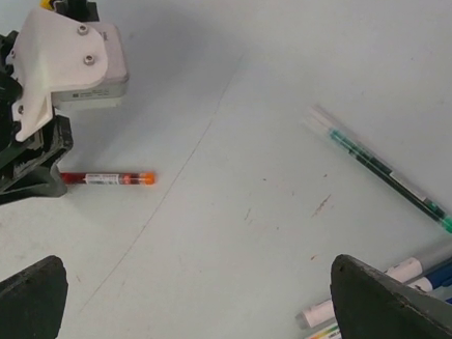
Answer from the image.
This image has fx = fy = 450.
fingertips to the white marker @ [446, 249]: 24 centimeters
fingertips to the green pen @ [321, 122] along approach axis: 20 centimeters
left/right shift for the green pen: 10 centimeters right
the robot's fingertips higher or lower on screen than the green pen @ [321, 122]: lower
